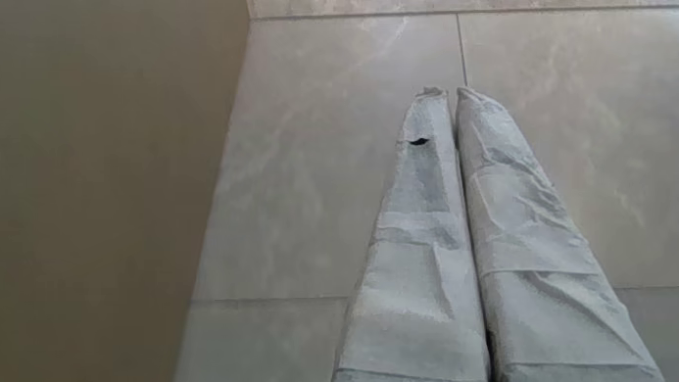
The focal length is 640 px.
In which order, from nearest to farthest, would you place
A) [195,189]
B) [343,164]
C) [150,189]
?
1. [150,189]
2. [195,189]
3. [343,164]

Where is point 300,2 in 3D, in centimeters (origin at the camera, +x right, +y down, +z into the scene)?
(-7.7, -37.9, 127.0)

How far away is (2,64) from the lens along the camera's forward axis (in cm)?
47.1

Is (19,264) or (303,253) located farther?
(303,253)

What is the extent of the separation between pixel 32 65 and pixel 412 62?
733 mm

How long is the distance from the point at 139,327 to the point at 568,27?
35.59 inches

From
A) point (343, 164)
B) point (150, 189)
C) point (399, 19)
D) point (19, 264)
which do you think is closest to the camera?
point (19, 264)

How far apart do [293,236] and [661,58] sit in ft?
2.381

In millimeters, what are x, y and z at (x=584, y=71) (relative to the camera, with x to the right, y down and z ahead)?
(431, -209, 1077)

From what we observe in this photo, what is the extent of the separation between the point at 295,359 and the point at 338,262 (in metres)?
0.145

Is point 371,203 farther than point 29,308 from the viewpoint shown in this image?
Yes

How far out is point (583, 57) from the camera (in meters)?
1.099

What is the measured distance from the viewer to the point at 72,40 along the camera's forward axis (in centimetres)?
57.2

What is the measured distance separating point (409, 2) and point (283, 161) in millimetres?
462

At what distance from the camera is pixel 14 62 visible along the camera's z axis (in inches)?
19.05

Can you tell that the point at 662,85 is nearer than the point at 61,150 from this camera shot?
No

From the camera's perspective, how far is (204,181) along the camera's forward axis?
0.927 m

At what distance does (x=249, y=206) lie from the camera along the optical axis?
959mm

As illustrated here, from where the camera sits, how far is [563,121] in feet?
3.307

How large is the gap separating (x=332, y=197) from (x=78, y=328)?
0.446 m

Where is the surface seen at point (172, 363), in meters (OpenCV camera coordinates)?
(-0.194, 0.203, 0.791)

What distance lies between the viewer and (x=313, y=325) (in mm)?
829

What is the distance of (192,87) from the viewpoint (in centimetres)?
89.1
